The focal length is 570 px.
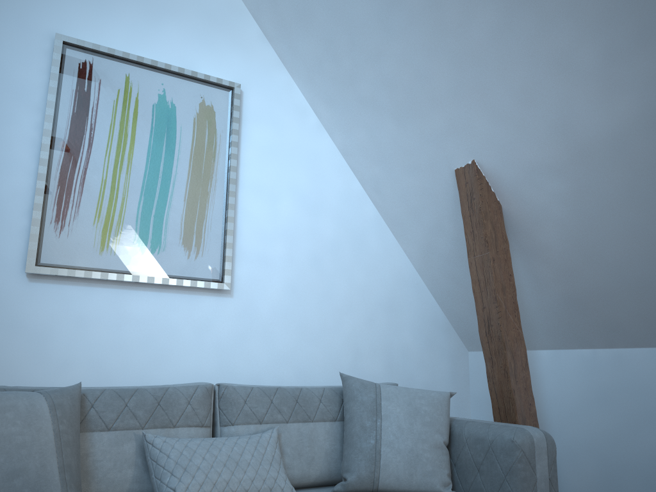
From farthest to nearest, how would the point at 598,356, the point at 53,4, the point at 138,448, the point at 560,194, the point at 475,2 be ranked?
the point at 598,356
the point at 53,4
the point at 560,194
the point at 475,2
the point at 138,448

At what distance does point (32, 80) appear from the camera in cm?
272

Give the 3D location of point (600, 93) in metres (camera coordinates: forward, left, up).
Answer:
(2.25, -1.08, 0.61)

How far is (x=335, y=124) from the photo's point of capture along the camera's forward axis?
11.3 feet

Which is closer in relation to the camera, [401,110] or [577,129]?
[577,129]

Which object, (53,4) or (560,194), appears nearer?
(560,194)

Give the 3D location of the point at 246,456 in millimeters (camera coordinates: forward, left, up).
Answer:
(2057, 296, -762)

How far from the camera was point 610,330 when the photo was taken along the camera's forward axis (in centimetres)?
290

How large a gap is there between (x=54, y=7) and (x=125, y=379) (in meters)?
1.87

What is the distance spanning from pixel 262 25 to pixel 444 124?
1315 mm

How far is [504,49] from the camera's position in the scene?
2.43 m

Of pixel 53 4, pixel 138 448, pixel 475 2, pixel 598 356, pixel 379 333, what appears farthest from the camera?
pixel 379 333

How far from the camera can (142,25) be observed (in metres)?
3.05

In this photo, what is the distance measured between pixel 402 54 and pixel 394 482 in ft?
6.45

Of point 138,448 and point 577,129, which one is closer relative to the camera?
point 138,448

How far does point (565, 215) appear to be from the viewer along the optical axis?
8.83ft

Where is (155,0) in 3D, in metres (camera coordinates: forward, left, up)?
(3.11, 0.94, 1.35)

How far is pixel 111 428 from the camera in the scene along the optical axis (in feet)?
6.60

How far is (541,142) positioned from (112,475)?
220cm

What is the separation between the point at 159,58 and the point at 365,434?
2.20m

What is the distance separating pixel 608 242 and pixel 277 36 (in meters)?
2.14

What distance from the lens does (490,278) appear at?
2.82m

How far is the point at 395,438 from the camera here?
2297 mm
